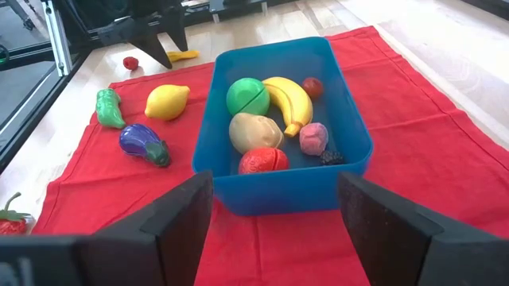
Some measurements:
### If the items were numbered upward starting from the bottom of the picture, which of the banana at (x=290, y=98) or the strawberry at (x=13, y=222) gets the smaller number?
The strawberry.

### In a Ken Burns effect going from the banana to the strawberry at (x=13, y=222), does the view drift right or left?
Left.

### If I want a cropped picture showing the banana without the strawberry at (x=13, y=222), should I cut from the right or left side?
Left.

